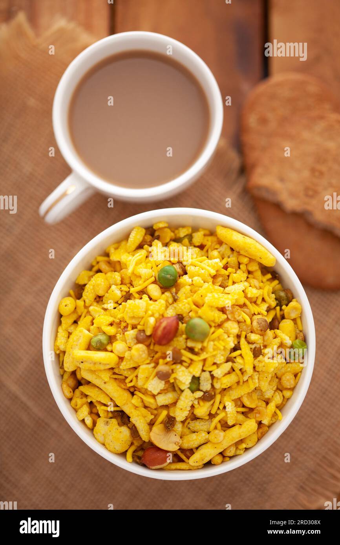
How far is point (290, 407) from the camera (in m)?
0.429
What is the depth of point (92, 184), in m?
0.444
